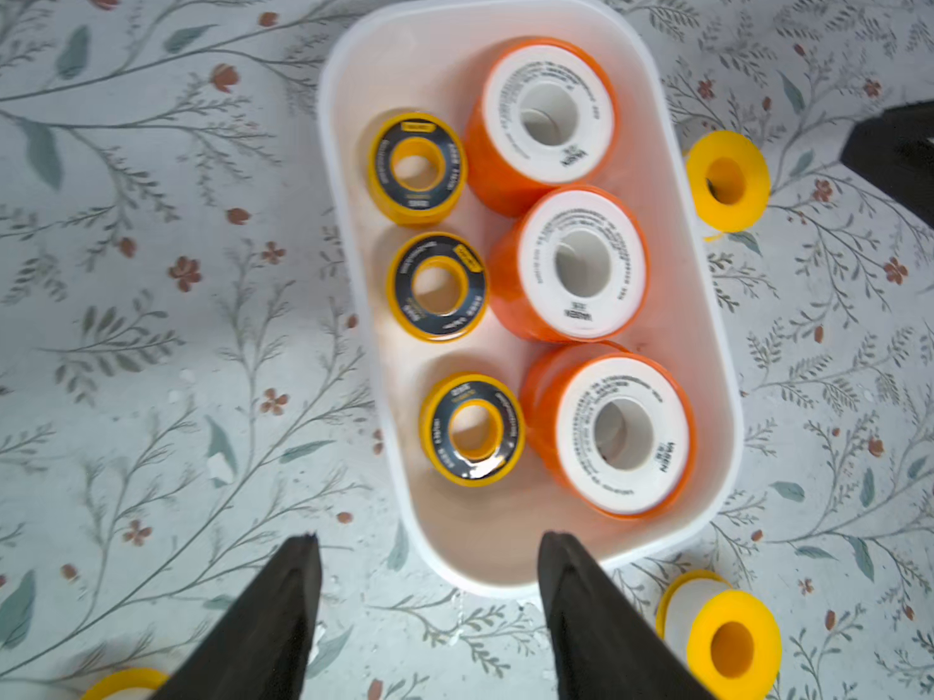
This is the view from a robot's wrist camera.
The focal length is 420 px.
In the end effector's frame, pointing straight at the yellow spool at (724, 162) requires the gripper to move up.
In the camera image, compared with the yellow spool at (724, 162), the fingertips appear lower.
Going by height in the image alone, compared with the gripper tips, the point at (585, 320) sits higher.
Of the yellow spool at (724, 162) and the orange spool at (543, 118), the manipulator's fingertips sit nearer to the orange spool.
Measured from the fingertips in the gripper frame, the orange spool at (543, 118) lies 5.4 cm right, 7.5 cm up and 18.1 cm forward.
